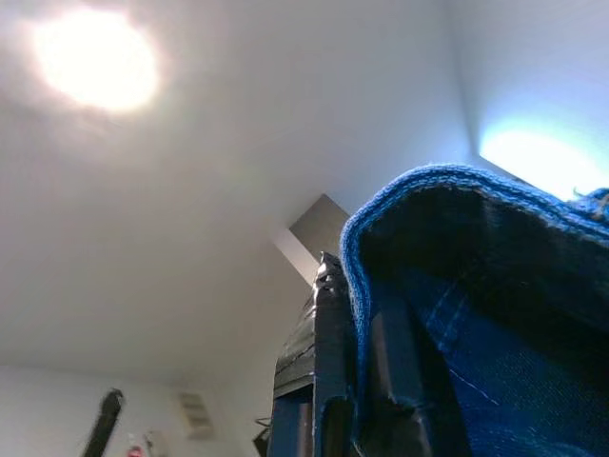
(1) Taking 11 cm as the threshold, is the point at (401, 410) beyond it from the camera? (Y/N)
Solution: N
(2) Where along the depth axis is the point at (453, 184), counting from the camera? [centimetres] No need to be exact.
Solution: 7 cm
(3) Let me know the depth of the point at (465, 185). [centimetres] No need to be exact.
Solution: 7 cm
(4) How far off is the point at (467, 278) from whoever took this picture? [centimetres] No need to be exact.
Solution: 10 cm
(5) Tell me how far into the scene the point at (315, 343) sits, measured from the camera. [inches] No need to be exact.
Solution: 3 in
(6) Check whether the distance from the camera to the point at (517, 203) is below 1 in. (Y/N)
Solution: N
